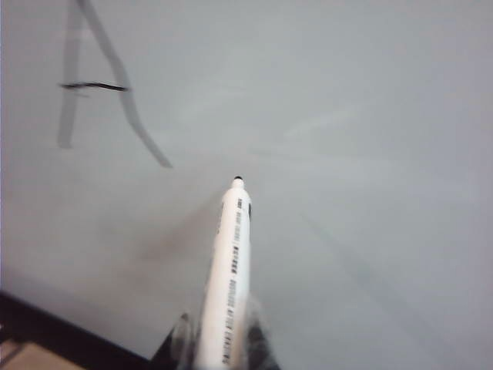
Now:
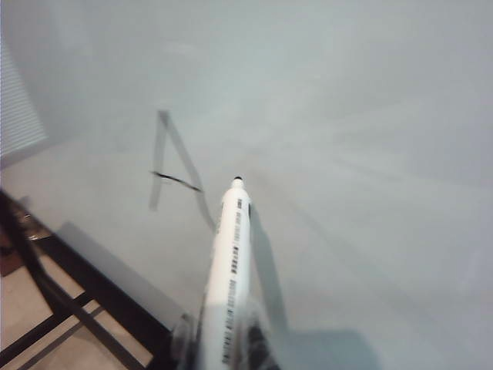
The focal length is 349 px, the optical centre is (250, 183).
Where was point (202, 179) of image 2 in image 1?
[128, 70]
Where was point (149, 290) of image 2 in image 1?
[59, 277]
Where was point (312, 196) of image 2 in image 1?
[259, 33]
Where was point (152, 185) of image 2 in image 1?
[62, 105]
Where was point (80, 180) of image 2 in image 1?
out of view
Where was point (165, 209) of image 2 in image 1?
[80, 137]
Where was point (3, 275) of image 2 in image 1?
out of view
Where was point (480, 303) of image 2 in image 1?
[433, 90]
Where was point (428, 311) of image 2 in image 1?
[385, 128]
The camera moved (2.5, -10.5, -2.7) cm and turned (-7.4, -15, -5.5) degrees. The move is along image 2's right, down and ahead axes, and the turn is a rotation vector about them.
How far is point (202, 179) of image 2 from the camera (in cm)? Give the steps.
Match in image 1: (128, 70)
Lens distortion: small
Corrected for the turn = (128, 70) rotated by (7.4, 15, 5.5) degrees = (234, 18)
Shift in y = 18 - 179 = -161 px
Pixels from centre = 18 - 183 = -165 px
Depth = (focal length × move down - pixels from centre × move ahead) / shift = (349 × (-10.5) - (-165) × (-2.7)) / (-161) = (-3664.5 - 445.5) / (-161) = -4110 / (-161) = 25.5 cm
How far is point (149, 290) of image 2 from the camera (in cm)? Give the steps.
Match in image 1: (59, 277)
Lens distortion: small
Corrected for the turn = (59, 277) rotated by (7.4, 15, 5.5) degrees = (163, 211)
Shift in y = 211 - 290 = -79 px
Pixels from centre = 211 - 183 = 28 px
Depth = (focal length × move down - pixels from centre × move ahead) / shift = (349 × (-10.5) - 28 × (-2.7)) / (-79) = (-3664.5 - (-75.6)) / (-79) = -3588.9 / (-79) = 45.4 cm
